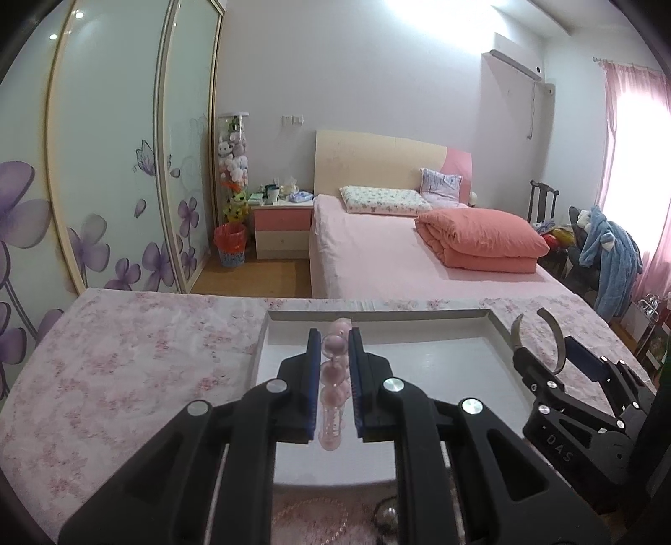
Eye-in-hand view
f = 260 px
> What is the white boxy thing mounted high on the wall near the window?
An air conditioner
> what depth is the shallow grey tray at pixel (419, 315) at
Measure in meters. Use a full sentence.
From where the picture was taken, the shallow grey tray at pixel (419, 315) is about 0.33 meters away.
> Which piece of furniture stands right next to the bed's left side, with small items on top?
A pink and cream nightstand
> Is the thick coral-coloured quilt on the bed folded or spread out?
Folded
